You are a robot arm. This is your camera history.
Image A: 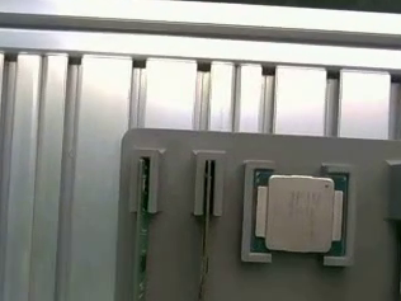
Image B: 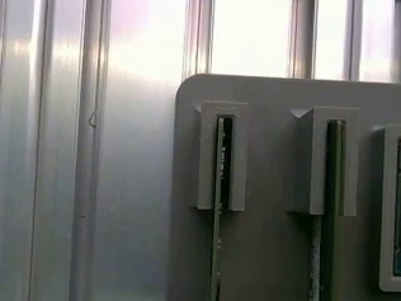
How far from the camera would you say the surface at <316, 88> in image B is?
Depth: 7.5 inches.

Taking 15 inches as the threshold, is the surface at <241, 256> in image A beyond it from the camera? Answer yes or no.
No

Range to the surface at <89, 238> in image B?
Maybe 7.3 inches.

